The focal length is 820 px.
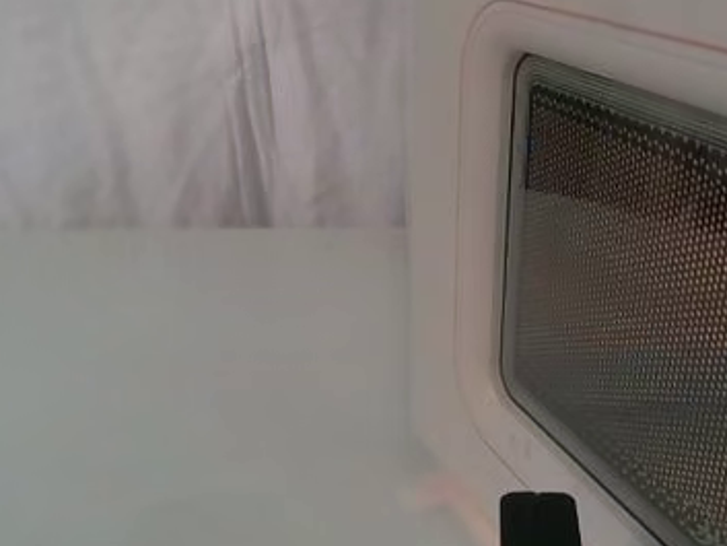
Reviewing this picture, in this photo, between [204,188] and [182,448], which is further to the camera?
[204,188]

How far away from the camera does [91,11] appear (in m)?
0.65

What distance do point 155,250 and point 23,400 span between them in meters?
0.19

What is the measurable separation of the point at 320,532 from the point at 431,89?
0.19m

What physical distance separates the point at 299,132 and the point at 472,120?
0.42 m

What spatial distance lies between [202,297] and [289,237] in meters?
0.11

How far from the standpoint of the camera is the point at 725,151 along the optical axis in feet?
0.58

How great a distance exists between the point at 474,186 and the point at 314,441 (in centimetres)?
17.5

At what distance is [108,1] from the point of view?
2.125ft

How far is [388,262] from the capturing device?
0.59 m

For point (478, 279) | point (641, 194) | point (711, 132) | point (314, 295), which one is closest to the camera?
point (711, 132)

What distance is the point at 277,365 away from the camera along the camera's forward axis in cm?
47.0

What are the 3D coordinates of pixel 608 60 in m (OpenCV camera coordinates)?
(0.063, -0.055, 0.201)

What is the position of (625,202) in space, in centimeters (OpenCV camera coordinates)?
(7.1, -1.9, 21.5)

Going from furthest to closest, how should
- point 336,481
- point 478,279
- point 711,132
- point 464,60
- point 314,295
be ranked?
point 314,295 → point 336,481 → point 478,279 → point 464,60 → point 711,132

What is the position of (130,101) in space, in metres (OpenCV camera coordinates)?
(-0.184, -0.138, 0.682)

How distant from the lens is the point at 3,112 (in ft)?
2.26

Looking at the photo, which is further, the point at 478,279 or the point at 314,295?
the point at 314,295

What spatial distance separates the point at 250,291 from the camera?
555 millimetres

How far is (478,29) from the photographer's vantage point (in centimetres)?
25.6

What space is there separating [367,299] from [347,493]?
18.4 centimetres

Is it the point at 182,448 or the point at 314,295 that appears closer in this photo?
the point at 182,448

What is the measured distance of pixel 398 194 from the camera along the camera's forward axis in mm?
703
